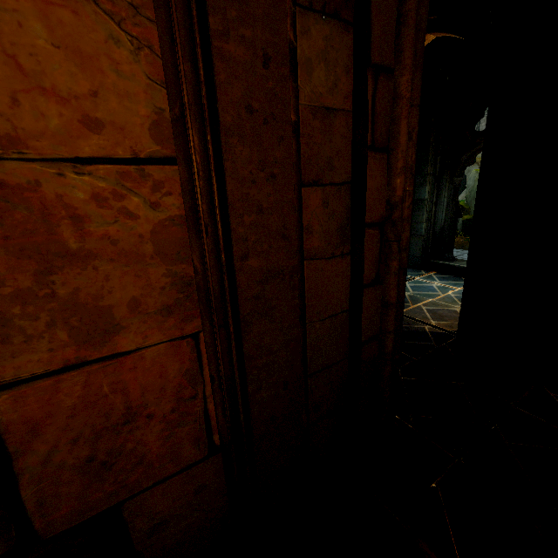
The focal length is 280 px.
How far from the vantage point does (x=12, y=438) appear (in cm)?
97

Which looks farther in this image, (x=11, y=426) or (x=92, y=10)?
(x=11, y=426)

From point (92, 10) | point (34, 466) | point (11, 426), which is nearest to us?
point (92, 10)

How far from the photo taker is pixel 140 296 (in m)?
1.09

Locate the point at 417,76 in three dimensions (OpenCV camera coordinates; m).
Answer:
(0.75, -1.09, 1.51)

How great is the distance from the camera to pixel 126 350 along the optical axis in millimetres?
1106

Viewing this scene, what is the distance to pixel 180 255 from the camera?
1.13 metres

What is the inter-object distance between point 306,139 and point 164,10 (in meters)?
0.68

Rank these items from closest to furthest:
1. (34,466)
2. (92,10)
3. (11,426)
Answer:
(92,10) < (11,426) < (34,466)

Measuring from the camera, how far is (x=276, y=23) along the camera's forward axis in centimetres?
101

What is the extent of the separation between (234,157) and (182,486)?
1549 mm

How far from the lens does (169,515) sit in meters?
1.38

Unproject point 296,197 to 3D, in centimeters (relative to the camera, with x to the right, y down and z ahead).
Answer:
(8, -38, 130)

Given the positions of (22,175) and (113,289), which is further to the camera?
(113,289)

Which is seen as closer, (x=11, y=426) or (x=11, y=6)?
(x=11, y=6)

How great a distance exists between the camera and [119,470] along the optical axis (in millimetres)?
1195

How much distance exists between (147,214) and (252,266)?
441 mm

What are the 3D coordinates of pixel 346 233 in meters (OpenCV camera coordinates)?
(0.38, -0.26, 1.57)

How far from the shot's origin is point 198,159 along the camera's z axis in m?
1.07

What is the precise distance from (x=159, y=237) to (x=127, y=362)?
52cm

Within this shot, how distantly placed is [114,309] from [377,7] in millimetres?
1723

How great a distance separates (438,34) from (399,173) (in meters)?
3.80

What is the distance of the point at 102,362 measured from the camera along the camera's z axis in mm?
1069
